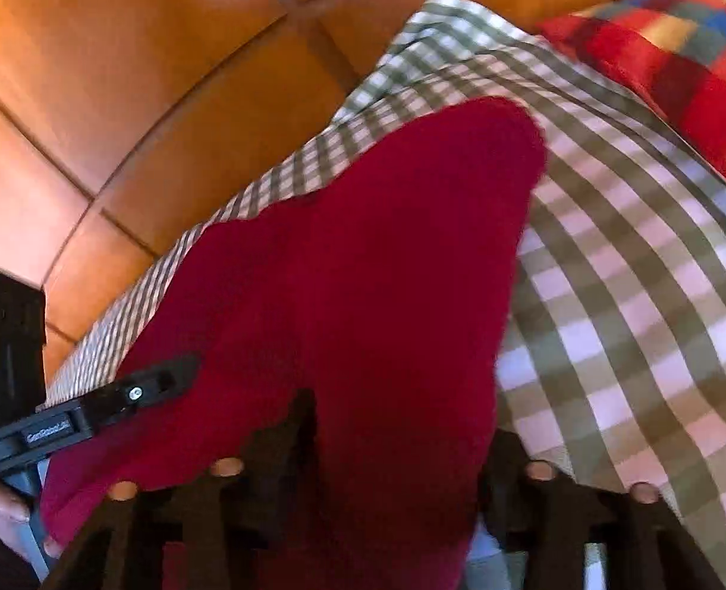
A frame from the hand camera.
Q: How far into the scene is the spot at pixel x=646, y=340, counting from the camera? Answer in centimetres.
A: Around 11.6 cm.
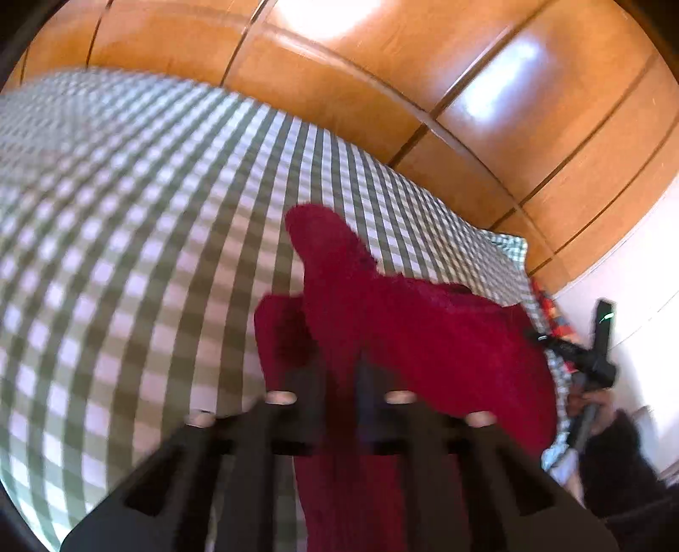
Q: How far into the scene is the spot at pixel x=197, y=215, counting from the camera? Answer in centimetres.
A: Around 17.6 cm.
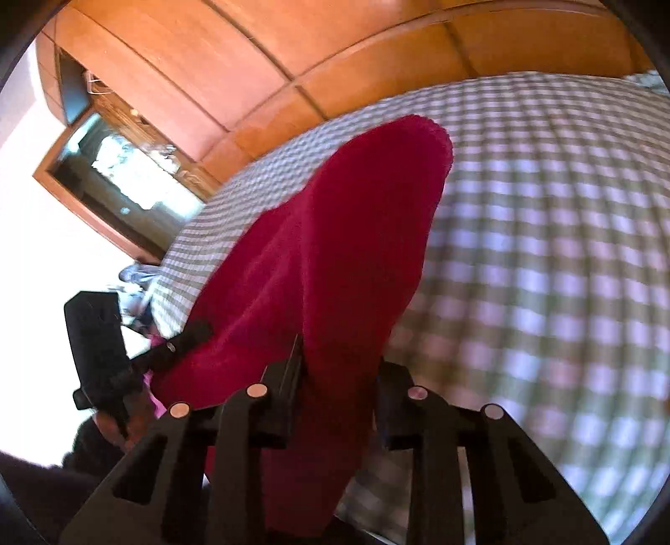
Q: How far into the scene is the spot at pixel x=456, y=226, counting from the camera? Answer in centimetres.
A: Around 19.6 cm.
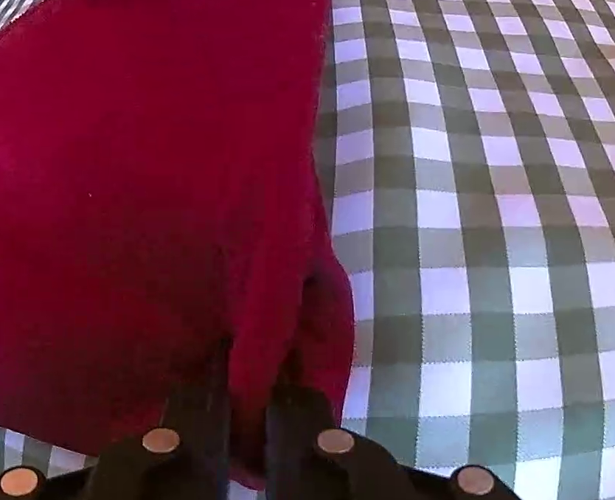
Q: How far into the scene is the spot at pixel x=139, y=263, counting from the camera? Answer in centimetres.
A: Around 13.6 cm.
